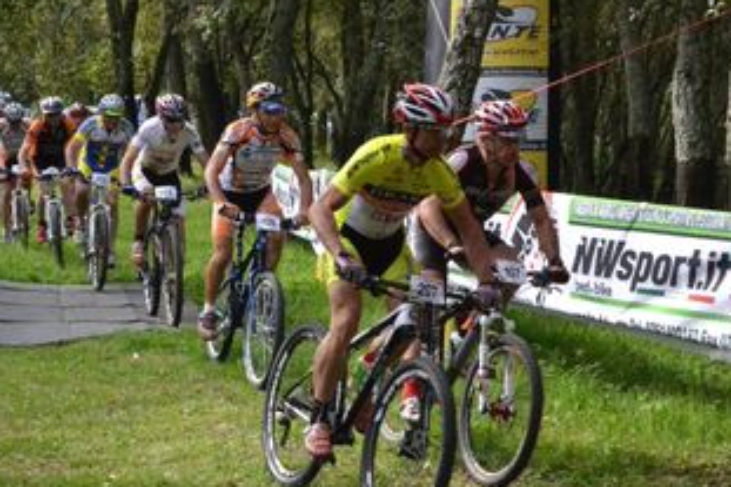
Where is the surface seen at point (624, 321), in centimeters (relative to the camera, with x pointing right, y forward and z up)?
(198, 1156, -59)

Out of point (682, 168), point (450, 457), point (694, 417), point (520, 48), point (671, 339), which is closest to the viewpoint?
point (450, 457)

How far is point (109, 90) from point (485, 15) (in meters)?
35.8

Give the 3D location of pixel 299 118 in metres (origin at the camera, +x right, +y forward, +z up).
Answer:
(-1.88, 42.03, 3.56)

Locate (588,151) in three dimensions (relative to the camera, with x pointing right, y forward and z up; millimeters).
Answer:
(4529, 30428, 1875)

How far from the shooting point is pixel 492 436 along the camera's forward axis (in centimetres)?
753

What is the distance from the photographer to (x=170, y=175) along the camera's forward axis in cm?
1253

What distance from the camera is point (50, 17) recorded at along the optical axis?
1534 inches

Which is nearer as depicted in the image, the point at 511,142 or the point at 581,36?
the point at 511,142

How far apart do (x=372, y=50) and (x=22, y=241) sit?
40.8ft

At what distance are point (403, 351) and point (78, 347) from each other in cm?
559

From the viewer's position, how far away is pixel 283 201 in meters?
20.4

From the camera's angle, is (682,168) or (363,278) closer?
(363,278)

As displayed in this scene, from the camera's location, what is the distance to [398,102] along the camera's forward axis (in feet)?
22.9

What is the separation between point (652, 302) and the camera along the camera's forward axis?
11.2 m

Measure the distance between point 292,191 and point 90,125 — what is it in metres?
4.82

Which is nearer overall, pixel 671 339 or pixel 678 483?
pixel 678 483

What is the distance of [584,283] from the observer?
12.1 meters

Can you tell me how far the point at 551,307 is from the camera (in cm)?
1262

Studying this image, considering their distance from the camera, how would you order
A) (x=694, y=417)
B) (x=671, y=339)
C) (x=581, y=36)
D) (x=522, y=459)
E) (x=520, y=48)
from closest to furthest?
(x=522, y=459) < (x=694, y=417) < (x=671, y=339) < (x=520, y=48) < (x=581, y=36)

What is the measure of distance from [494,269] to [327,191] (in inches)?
36.6

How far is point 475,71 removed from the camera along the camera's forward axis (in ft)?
42.1

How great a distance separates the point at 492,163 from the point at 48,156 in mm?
10185
